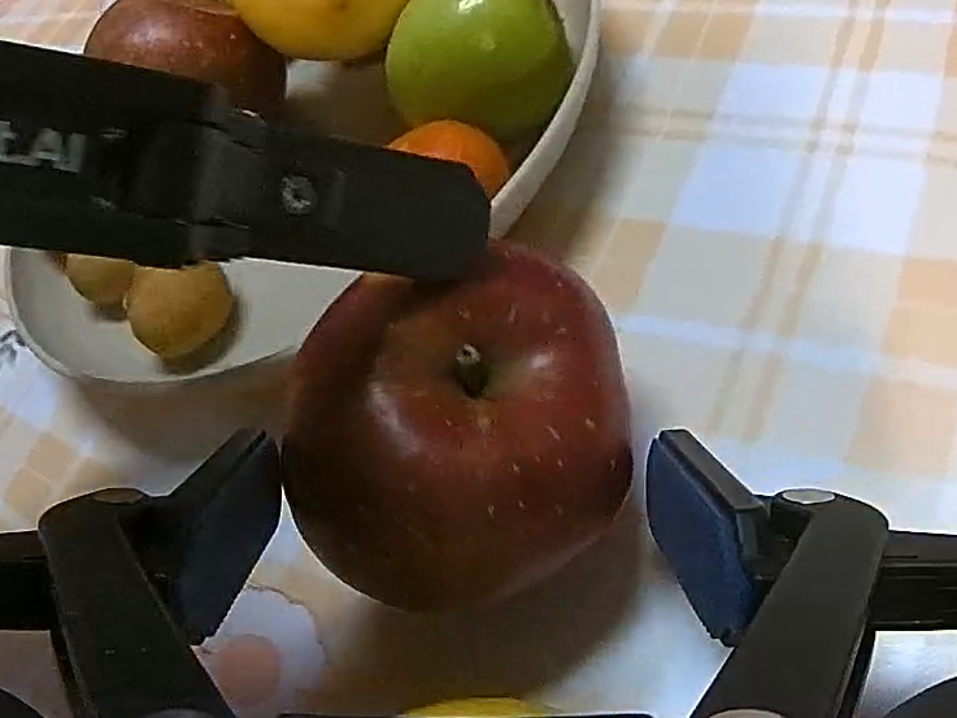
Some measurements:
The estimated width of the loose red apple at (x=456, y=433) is 5.0 centimeters.
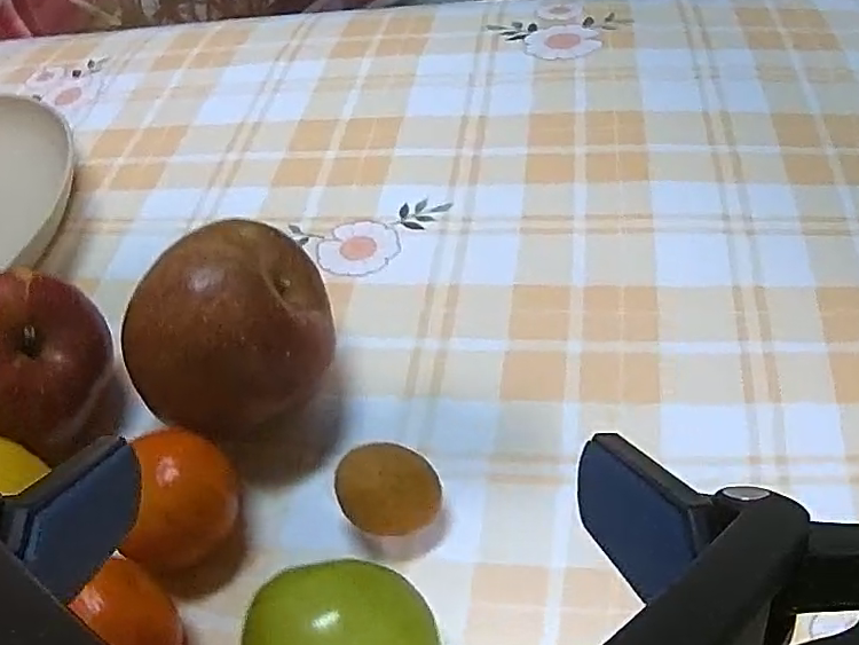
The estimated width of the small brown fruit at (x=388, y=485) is 2.9 centimeters.
